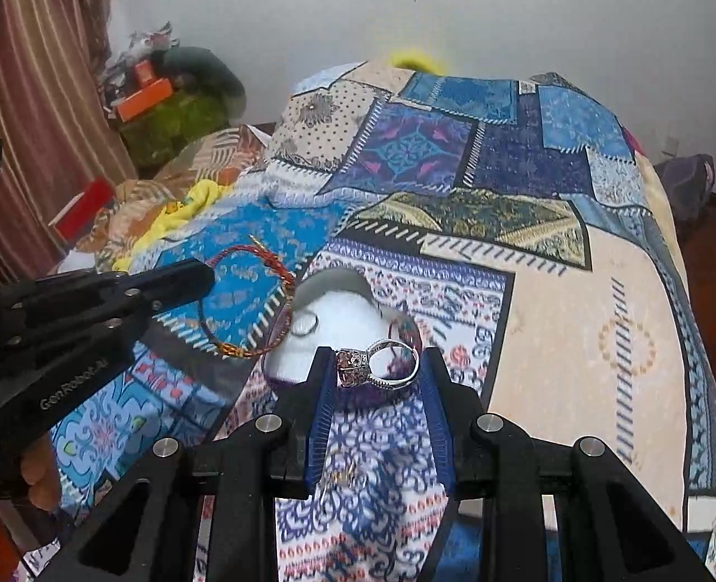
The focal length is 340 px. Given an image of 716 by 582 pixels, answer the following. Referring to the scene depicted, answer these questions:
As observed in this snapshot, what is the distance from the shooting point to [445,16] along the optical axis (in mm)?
992

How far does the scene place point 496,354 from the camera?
0.226 meters

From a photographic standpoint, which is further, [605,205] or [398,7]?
[398,7]

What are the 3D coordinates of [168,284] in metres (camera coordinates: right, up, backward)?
(-0.088, 0.002, -0.142)

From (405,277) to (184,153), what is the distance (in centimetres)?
119.4

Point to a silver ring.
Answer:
(384,364)

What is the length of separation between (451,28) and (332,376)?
1.444 meters

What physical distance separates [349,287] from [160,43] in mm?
1839

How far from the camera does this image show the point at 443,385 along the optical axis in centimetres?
9.6

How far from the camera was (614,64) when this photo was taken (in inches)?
33.01

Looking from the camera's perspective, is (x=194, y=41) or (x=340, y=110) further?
(x=194, y=41)

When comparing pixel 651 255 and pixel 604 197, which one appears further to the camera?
pixel 604 197

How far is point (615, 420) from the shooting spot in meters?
0.170

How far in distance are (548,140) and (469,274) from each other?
17.14 inches

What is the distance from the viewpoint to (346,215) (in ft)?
1.209

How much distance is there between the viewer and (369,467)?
18.3 cm

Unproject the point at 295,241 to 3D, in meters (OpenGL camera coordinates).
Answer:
(-0.067, 0.053, -0.360)

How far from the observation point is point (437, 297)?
0.875 feet
